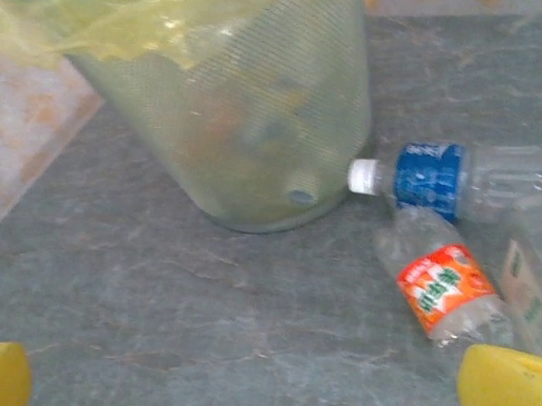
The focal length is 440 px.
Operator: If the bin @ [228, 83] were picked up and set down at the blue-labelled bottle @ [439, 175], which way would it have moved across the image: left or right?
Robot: right
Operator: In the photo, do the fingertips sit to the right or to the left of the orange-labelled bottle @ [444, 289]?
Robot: left
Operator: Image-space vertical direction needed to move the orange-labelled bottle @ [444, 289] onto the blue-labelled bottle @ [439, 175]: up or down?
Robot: up
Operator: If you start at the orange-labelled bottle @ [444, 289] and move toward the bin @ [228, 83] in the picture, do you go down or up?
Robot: up
